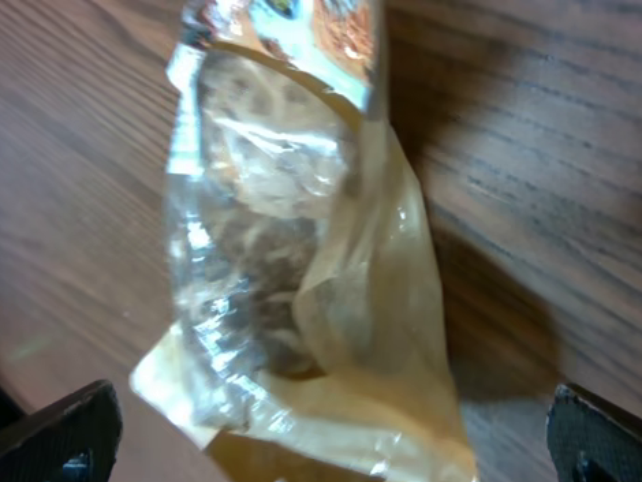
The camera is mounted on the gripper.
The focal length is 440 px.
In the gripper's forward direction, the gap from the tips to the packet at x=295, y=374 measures 2.2 centimeters.
